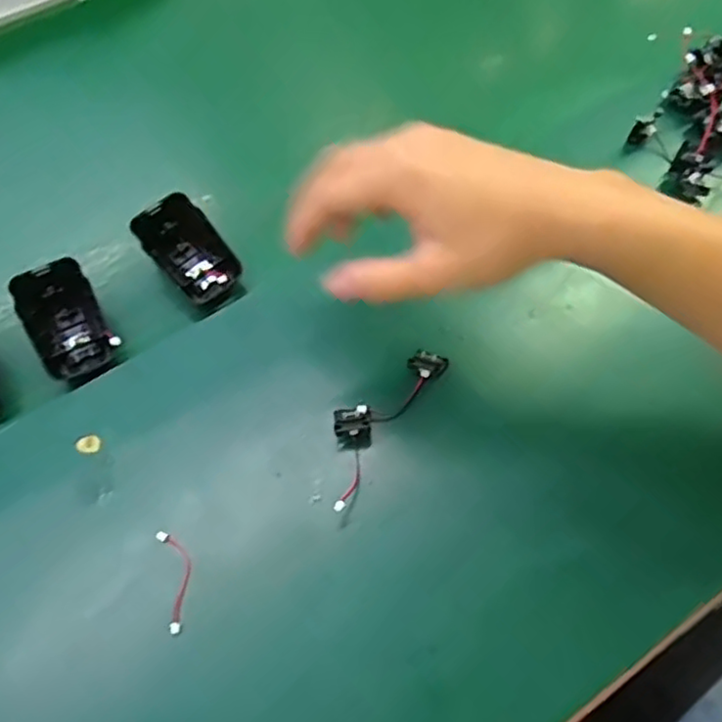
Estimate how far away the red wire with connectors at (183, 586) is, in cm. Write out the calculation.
Endpoints: (162, 530), (177, 636)
Actual size: about 5.5 cm
Size in the image = sqrt((177 - 162)^2 + (636 - 530)^2) = 107 px
Focal length: about 660 px
Distance = focal length * actual size / size in the image = 660 * 5.5 / 107 = 33.9 cm
